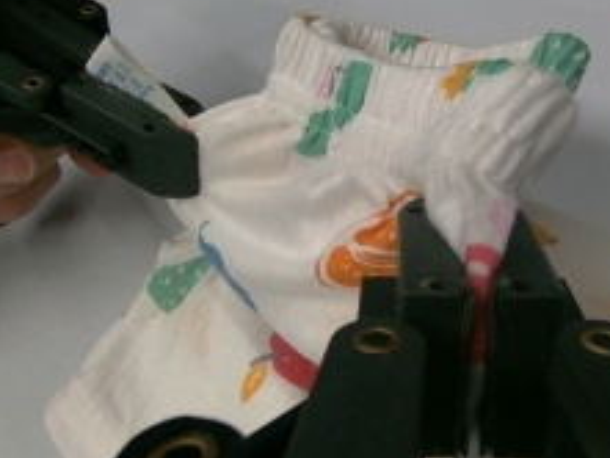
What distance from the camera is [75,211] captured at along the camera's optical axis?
287mm

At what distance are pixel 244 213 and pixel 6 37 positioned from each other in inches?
4.29

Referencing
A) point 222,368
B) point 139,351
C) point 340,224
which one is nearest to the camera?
point 340,224

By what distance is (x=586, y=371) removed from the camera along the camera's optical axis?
6.0 centimetres

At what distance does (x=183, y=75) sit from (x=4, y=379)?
0.506 feet

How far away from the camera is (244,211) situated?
15.4 cm

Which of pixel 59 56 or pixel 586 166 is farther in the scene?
pixel 59 56

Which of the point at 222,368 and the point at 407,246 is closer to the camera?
the point at 407,246

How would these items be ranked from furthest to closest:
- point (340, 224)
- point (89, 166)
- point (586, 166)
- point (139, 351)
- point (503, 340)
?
point (89, 166), point (139, 351), point (586, 166), point (340, 224), point (503, 340)

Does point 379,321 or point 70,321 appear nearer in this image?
point 379,321

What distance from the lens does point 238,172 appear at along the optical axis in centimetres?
16.0

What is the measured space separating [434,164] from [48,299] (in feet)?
0.686

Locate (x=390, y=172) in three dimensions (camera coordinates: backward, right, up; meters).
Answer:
(-0.120, 0.017, 0.011)

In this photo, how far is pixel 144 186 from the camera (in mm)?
181

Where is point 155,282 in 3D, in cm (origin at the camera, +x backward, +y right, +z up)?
(-21.2, -4.9, -1.8)

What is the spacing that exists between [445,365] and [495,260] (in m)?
0.017

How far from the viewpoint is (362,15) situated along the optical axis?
0.263 meters

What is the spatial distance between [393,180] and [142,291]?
125 millimetres

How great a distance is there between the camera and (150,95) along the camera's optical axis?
0.174 m

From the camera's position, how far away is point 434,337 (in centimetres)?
7.4

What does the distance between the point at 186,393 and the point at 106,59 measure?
98mm

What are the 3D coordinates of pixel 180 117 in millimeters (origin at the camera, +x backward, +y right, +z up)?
(-172, -34, 31)

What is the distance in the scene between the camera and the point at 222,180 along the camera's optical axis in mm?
166
